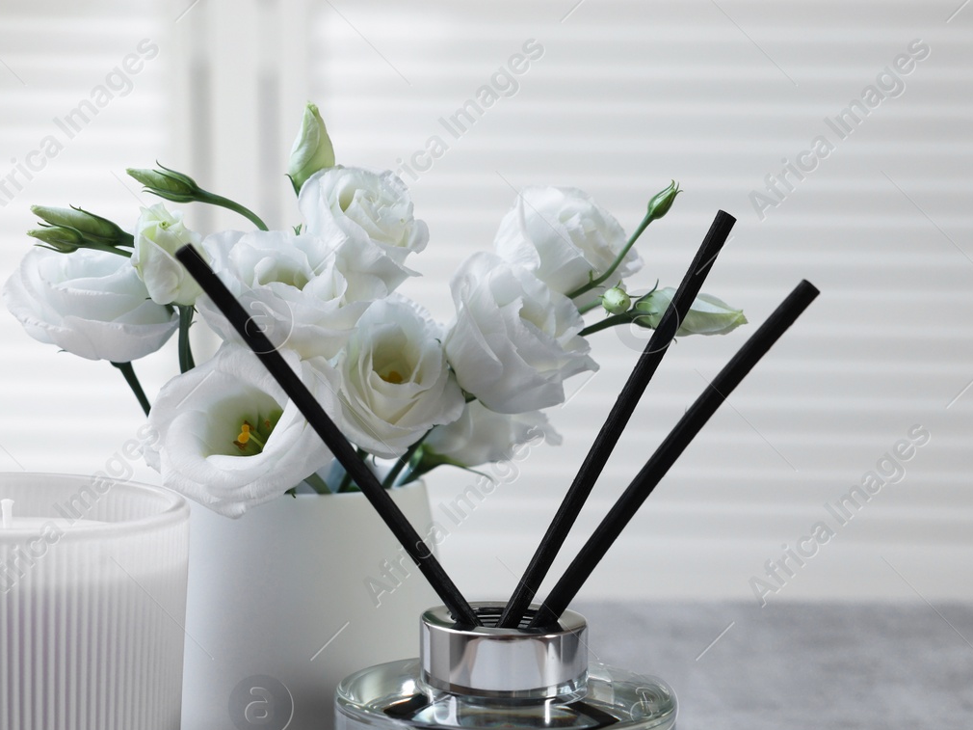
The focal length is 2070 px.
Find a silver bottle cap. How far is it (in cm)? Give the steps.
Position in the image: (504, 656)
Opposite edges: (422, 651), (587, 659)
Span in pixels = sqrt((587 - 422)^2 + (659 - 651)^2) = 165 px
True span ≈ 4.1 cm
Depth = focal length * true span / span in pixels = 2070 * 4.1 / 165 = 51.4 cm
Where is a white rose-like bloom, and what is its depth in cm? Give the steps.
Position in the image: (238, 431)
Opposite edges: (147, 460), (335, 396)
Span in pixels = sqrt((335 - 147)^2 + (460 - 396)^2) = 199 px
True span ≈ 5.1 cm
Depth = focal length * true span / span in pixels = 2070 * 5.1 / 199 = 53.1 cm
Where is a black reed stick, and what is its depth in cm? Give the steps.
Position in the image: (617, 421)
Opposite edges: (507, 625), (728, 215)
Span in pixels = sqrt((728 - 507)^2 + (625 - 215)^2) = 466 px
True span ≈ 11.9 cm
Depth = focal length * true span / span in pixels = 2070 * 11.9 / 466 = 52.9 cm
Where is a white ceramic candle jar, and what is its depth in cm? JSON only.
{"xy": [7, 696], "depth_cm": 50.6}
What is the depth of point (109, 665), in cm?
51.7
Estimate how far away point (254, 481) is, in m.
0.517
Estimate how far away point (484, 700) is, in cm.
52.1
